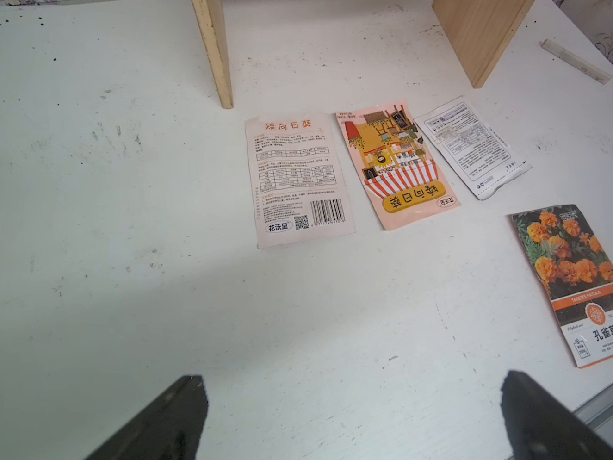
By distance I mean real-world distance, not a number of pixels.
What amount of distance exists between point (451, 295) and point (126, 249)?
0.350 metres

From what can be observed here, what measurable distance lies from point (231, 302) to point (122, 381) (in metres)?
0.105

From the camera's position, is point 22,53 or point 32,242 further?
point 22,53

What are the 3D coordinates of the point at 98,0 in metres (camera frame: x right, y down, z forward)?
(-0.314, -0.333, 0.518)

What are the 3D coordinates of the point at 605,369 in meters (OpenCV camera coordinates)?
(0.330, 0.145, 0.303)

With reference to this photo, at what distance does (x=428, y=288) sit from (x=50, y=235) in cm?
39.9

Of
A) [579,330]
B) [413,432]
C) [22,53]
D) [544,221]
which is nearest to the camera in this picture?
[413,432]

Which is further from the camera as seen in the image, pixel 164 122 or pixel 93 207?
pixel 164 122

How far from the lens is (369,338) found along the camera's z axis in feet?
1.049

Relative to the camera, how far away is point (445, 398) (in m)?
0.298

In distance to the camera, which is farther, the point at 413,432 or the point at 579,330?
the point at 579,330

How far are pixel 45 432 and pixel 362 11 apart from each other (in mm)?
634

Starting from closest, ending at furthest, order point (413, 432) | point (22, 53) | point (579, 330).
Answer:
point (413, 432)
point (579, 330)
point (22, 53)

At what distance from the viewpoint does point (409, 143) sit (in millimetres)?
411

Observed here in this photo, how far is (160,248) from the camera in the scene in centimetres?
35.7

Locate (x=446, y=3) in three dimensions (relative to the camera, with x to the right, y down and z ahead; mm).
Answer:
(243, -370, 492)

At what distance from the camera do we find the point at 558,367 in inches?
12.03

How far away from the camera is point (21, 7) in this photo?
1.616 ft

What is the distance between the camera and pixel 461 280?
34.0 cm

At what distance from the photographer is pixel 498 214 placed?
14.65 inches

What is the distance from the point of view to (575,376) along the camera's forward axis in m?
0.302

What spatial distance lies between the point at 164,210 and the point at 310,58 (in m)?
0.293

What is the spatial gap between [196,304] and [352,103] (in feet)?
1.026
